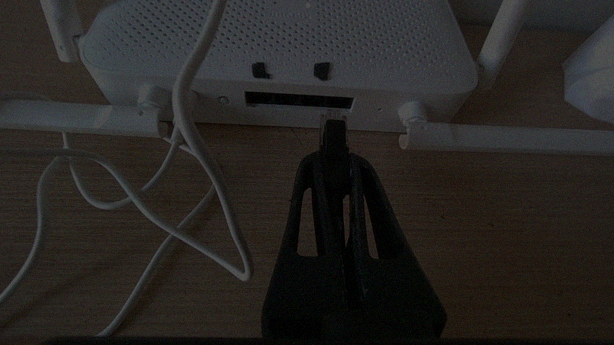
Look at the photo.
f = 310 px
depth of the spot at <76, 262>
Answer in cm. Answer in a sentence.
The camera is 13.1 cm from the spot at <76, 262>.
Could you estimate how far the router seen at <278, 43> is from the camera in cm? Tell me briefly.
Close to 15.9 cm.
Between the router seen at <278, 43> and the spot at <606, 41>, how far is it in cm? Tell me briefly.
Straight line: 21.5 cm.
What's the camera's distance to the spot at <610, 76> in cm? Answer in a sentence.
It's 19.5 cm away.
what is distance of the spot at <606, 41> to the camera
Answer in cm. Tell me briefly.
Estimated at 20.1 cm.
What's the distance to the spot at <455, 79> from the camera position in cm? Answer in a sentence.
I'd estimate 16.1 cm.
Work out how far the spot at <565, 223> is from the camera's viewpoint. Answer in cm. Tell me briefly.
16.2 cm, roughly.
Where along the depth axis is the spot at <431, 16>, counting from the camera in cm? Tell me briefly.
Maybe 18.6 cm.
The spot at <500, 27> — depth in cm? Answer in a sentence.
It's about 17.2 cm away.
